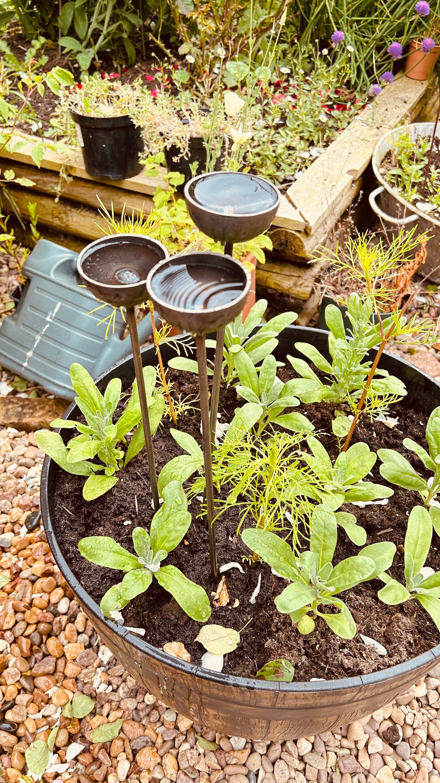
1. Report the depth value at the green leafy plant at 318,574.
0.88 meters
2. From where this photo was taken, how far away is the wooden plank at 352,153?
1.84 meters
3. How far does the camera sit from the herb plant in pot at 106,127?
1.61 meters
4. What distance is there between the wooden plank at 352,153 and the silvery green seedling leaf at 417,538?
1.26 meters
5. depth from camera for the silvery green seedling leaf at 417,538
0.91 meters
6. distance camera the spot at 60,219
1.95 meters
